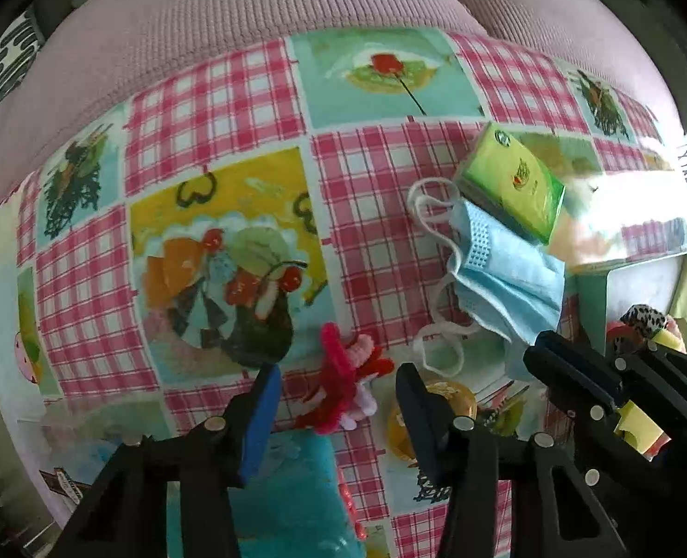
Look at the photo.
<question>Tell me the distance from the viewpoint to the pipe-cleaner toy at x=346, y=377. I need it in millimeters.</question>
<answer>123</answer>
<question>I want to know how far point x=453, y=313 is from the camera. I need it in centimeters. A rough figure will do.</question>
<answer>15</answer>
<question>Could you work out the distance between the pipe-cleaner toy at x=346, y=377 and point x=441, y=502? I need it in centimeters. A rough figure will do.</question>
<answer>13</answer>
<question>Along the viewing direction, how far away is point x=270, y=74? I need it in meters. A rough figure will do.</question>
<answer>0.14</answer>
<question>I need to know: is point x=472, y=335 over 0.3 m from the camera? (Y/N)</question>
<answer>N</answer>
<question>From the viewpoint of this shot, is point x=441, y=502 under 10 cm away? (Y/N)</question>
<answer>N</answer>
